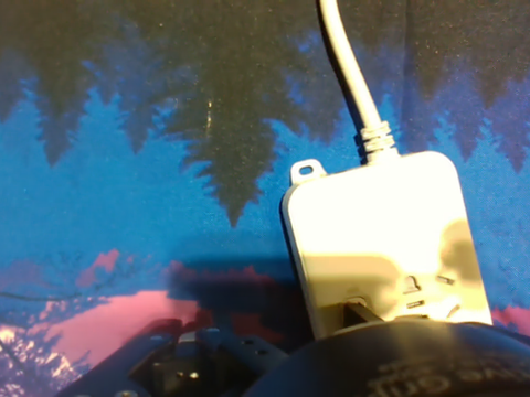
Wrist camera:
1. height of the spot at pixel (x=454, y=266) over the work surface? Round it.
3 cm
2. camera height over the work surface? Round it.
24 cm
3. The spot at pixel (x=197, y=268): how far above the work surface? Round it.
0 cm
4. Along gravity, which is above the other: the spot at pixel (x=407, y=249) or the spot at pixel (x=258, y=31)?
the spot at pixel (x=407, y=249)
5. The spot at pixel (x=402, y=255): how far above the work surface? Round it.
3 cm
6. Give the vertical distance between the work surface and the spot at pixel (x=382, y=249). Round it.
3 cm
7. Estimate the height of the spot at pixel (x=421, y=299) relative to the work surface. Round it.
3 cm
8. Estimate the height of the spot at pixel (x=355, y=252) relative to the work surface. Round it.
3 cm
